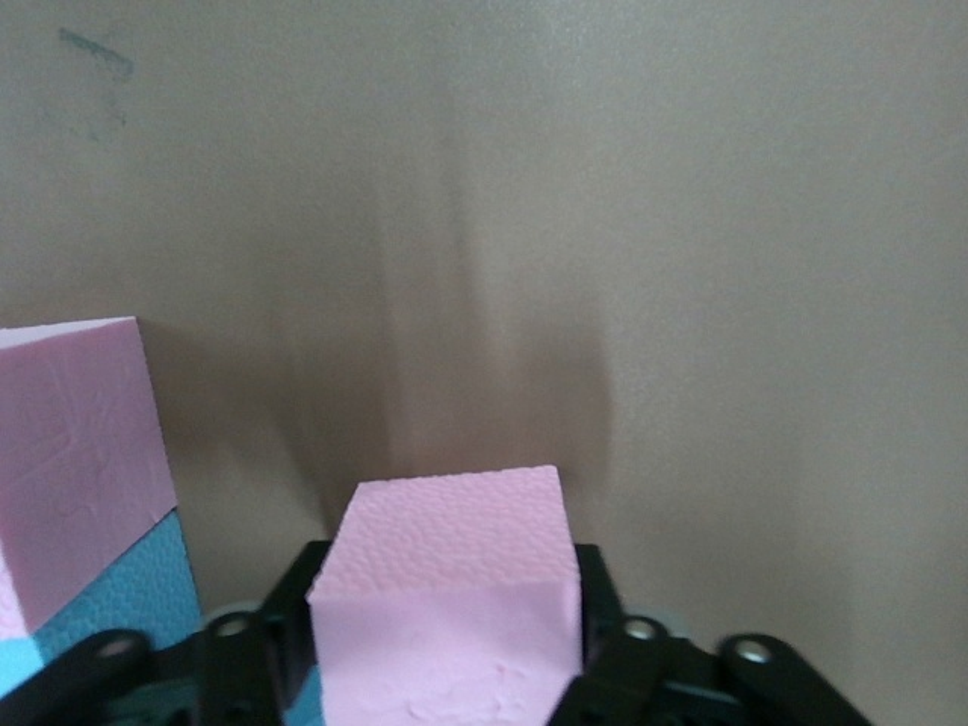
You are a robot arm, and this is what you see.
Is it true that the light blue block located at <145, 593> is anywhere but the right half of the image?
yes

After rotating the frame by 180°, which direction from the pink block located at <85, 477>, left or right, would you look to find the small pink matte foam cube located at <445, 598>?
left

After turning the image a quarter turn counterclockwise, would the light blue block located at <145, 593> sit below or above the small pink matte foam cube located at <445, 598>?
below

